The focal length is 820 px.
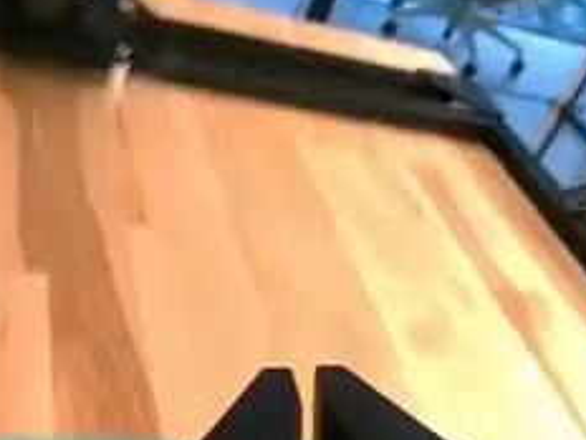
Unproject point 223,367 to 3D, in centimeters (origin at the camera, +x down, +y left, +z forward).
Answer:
(6.7, 3.2, 36.9)

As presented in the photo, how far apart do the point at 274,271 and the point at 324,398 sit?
350mm

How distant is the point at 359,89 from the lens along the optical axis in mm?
661

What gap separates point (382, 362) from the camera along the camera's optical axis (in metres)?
0.413

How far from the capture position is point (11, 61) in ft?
1.731

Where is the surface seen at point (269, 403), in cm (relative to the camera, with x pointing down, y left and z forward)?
(2.0, 0.3, 8.9)

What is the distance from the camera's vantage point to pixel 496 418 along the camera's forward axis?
41.0cm

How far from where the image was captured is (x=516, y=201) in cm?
62.7

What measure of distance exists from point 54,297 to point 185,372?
0.229 ft

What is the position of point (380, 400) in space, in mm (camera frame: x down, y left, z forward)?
(20, -9, 91)

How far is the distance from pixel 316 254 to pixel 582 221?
227 mm

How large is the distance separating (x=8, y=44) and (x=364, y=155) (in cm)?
25.7

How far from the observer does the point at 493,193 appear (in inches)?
24.50

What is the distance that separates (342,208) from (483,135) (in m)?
0.217

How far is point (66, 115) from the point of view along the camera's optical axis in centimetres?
50.0

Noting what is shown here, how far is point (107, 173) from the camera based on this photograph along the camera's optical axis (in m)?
0.463

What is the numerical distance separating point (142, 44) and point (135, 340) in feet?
0.920

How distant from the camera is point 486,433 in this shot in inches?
15.66
